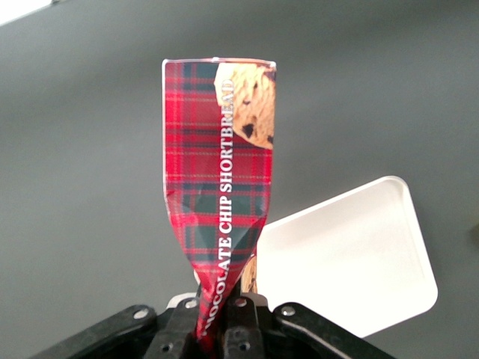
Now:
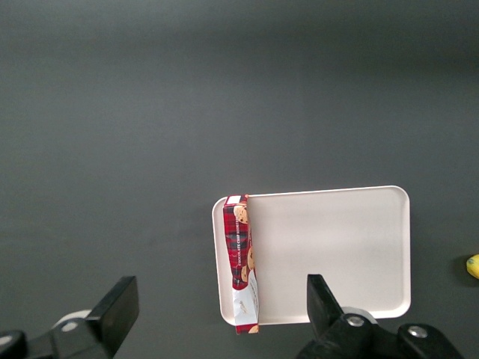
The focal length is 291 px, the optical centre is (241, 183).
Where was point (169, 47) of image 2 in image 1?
[66, 114]
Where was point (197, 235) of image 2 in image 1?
hidden
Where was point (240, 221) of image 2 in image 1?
hidden
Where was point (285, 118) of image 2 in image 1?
hidden
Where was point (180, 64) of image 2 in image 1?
[88, 129]
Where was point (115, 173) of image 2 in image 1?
[67, 274]
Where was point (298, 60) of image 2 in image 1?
hidden
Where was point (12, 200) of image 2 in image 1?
out of view
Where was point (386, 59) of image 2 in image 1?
[326, 39]
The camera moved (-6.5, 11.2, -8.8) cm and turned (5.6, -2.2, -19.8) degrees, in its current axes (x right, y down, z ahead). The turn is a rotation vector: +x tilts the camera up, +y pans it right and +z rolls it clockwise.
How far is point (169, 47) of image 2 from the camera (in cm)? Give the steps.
In image 1: (66, 114)
Lens distortion: small
Corrected for the turn = (66, 114) rotated by (-5.6, 2.2, 19.8) degrees = (112, 94)
Parallax in x = 112 - 169 = -57 px
Pixels from centre = 112 - 241 = -129 px
Depth = (focal length × move right - pixels from centre × move ahead) / parallax = (291 × (-6.5) - (-129) × (-8.8)) / (-57) = (-1891.5 - 1135.2) / (-57) = -3026.7 / (-57) = 53.1 cm
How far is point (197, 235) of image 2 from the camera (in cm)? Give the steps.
In image 1: hidden, so can't triangulate
Depth ≈ 56.7 cm
